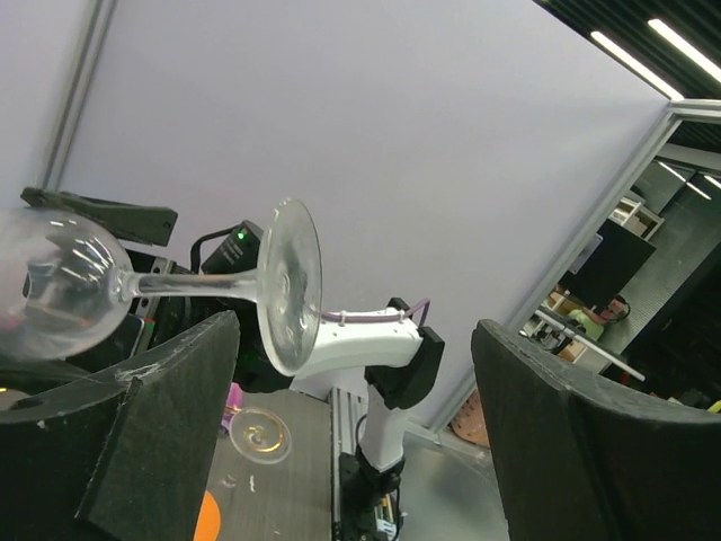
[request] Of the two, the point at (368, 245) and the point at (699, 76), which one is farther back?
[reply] the point at (699, 76)
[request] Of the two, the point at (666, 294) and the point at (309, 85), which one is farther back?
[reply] the point at (666, 294)
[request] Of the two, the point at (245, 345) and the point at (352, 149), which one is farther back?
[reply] the point at (352, 149)
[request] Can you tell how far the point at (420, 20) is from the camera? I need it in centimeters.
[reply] approximately 79.9 cm
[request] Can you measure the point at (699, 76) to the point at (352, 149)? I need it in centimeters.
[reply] approximately 375.1 cm
